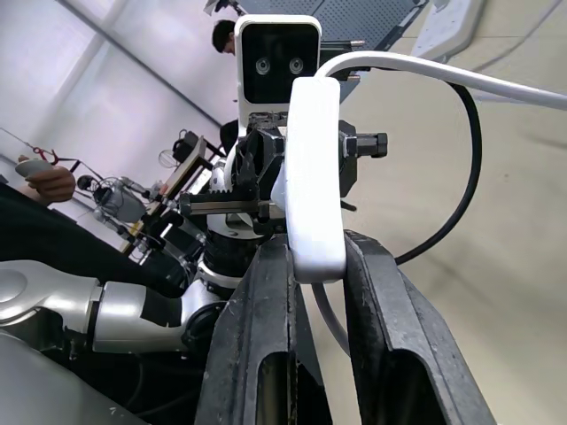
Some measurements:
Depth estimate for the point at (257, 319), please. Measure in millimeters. about 63 millimeters
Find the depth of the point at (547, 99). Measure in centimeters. about 15.7 centimeters
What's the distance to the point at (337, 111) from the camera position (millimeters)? about 93 millimeters
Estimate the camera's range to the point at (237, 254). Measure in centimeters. about 33.5 centimeters
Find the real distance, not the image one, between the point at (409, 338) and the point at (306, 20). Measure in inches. about 6.9 inches
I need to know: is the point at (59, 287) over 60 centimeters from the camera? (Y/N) N
